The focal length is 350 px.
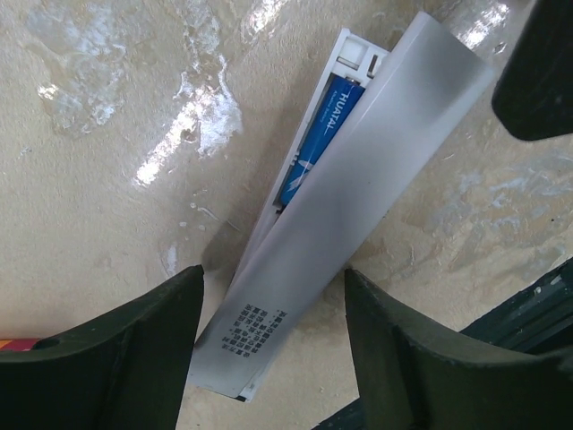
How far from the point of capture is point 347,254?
4.65 inches

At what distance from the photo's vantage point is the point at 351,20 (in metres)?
0.111

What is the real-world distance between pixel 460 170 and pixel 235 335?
104 millimetres

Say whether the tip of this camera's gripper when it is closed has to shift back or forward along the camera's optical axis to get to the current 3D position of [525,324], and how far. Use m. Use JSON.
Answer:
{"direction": "forward", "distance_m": 0.023}

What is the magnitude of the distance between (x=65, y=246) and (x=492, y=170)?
0.180 meters

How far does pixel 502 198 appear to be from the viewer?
133mm

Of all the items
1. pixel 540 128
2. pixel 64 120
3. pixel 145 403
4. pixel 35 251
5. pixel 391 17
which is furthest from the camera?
pixel 35 251

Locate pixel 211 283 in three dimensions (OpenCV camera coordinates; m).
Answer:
(-0.036, 0.030, 0.157)

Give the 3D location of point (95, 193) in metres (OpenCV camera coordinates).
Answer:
(-0.081, -0.010, 0.142)

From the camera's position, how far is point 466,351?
0.067 m

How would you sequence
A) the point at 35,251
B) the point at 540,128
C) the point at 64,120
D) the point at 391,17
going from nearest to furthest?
the point at 540,128, the point at 391,17, the point at 64,120, the point at 35,251

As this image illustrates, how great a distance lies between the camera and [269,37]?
114 mm

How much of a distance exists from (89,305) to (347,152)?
14.5 cm

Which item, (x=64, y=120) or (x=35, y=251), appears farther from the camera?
(x=35, y=251)

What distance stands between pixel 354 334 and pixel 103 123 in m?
0.121

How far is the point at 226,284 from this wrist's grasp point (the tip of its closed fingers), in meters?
0.023

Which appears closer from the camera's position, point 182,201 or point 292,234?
point 292,234

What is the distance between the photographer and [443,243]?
14.2 cm

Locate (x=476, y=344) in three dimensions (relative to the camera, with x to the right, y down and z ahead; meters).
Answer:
(0.039, 0.027, 0.073)

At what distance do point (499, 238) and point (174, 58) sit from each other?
14.1 cm

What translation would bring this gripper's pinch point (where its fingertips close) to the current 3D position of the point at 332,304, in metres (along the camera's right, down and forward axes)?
(0.026, 0.015, 0.010)

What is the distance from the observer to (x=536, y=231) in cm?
13.7

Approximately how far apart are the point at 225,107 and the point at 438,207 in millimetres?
89

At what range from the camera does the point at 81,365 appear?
0.202 ft

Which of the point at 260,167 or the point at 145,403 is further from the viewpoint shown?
the point at 260,167

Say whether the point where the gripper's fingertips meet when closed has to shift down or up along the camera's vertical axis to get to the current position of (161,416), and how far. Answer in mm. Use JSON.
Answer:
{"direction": "down", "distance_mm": 33}

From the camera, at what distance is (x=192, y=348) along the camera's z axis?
13.2 cm
